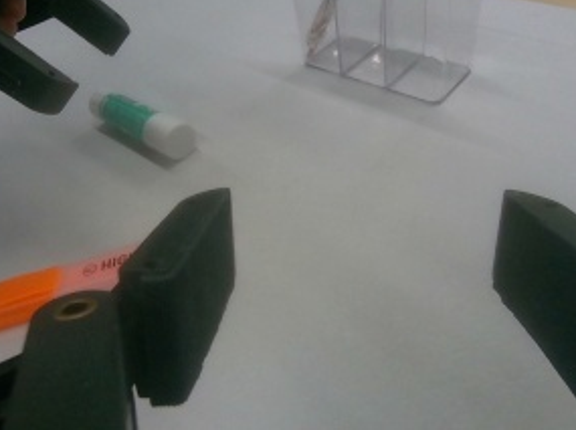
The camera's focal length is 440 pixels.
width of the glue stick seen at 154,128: 2.3 centimeters.
